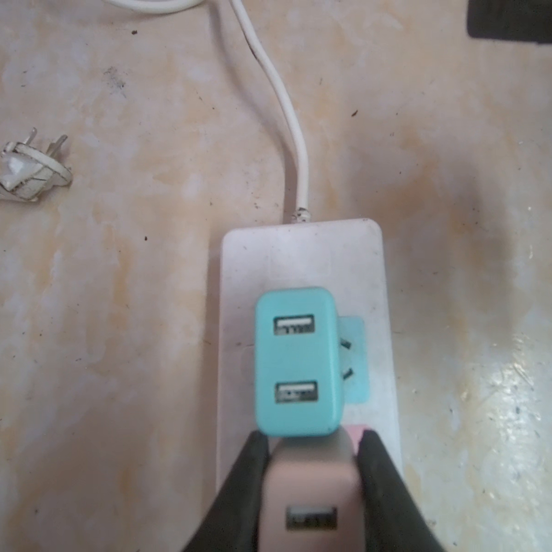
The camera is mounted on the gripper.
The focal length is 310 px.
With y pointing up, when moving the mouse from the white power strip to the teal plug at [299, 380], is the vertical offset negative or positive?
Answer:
negative
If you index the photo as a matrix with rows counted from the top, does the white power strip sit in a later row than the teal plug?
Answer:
no
